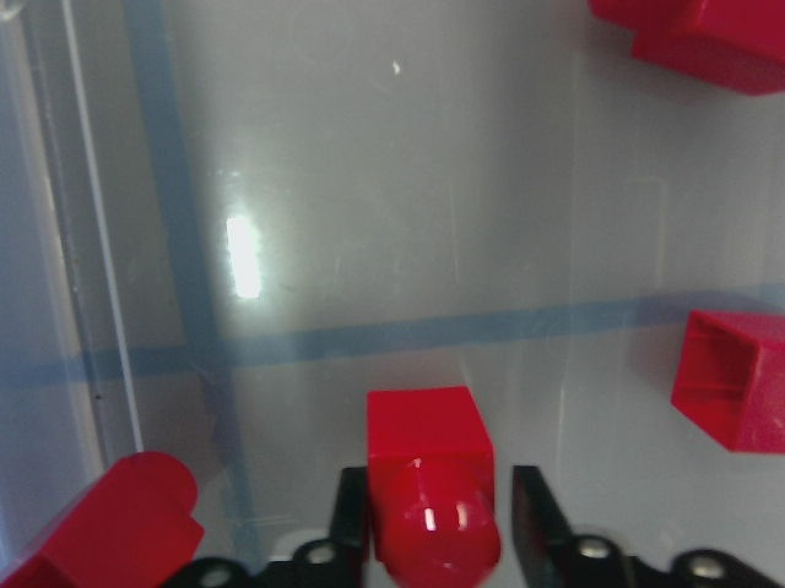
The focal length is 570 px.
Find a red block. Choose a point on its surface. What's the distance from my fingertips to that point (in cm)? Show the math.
Where the fingertips would meet: at (439, 500), depth: about 16.0 cm
Red block: at (429, 491), depth: about 12.5 cm
Forward = object depth - fingertip depth = 12.5 - 16.0 = -3.5 cm
Right of the fingertips: about -0.5 cm
Down from the fingertips: about -1.5 cm
Distance = sqrt(forward^2 + right^2 + down^2) = sqrt((-3.5)^2 + (-0.5)^2 + (-1.5)^2) = 3.8 cm
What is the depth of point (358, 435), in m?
0.18
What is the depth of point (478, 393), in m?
0.18
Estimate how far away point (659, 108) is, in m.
0.16
